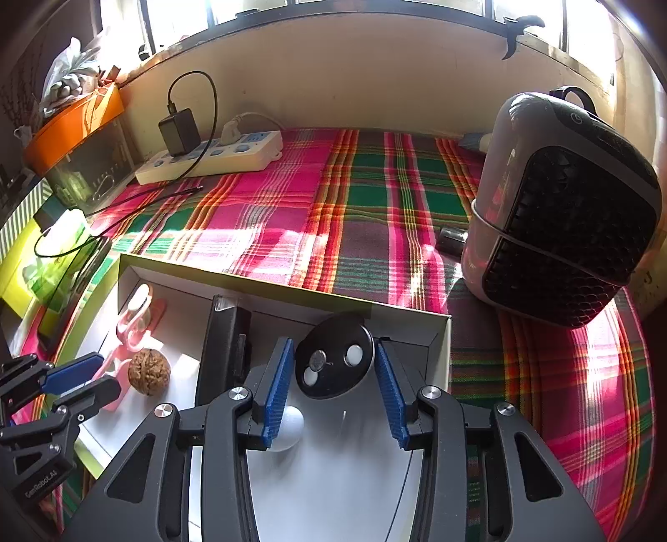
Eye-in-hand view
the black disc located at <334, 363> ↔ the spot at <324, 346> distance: 11 millimetres
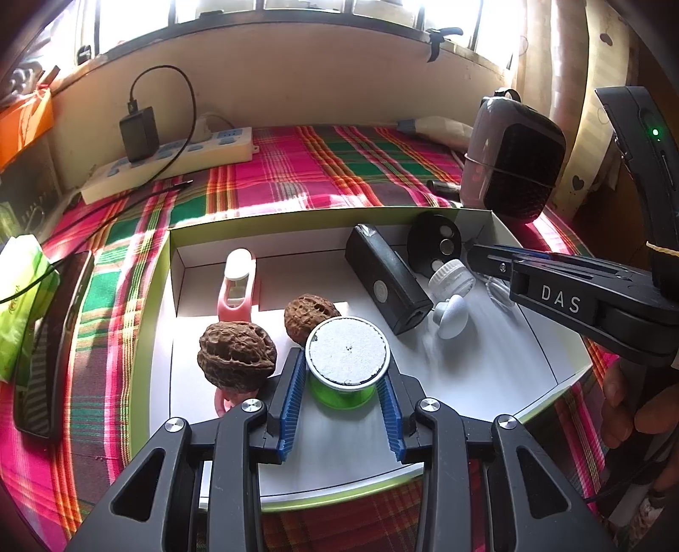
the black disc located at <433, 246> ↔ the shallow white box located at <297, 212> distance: 90 millimetres
